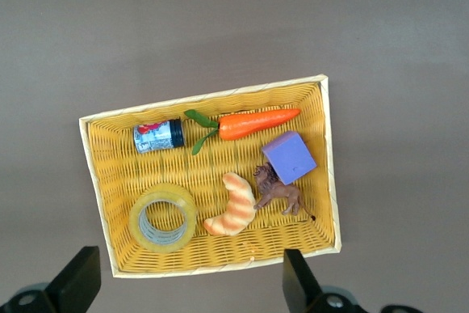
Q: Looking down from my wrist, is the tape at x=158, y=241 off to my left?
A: Yes
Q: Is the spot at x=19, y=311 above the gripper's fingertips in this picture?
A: No
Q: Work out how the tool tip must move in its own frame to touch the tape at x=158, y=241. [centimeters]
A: Left 8 centimeters, down 15 centimeters, forward 36 centimeters
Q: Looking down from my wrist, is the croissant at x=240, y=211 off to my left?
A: No
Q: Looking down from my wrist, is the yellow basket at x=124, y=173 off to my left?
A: Yes
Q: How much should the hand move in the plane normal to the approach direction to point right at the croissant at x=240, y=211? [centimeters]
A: Right 6 centimeters, down 10 centimeters
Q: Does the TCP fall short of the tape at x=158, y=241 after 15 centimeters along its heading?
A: Yes
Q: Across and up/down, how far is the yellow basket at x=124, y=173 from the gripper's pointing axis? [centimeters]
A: Left 15 centimeters, down 4 centimeters
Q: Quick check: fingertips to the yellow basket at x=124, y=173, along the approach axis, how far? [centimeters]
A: About 40 centimeters
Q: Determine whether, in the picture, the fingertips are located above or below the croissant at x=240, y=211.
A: Below
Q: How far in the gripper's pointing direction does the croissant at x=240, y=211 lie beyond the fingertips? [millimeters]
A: About 358 millimeters
